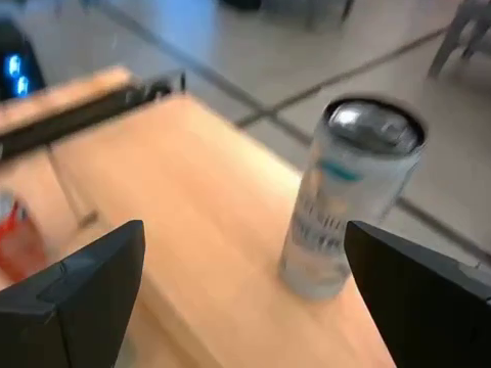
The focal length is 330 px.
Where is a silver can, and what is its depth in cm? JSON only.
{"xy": [370, 134], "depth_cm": 17.8}
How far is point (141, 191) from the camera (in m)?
0.349
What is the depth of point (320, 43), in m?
2.900
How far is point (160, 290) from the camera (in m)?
0.274
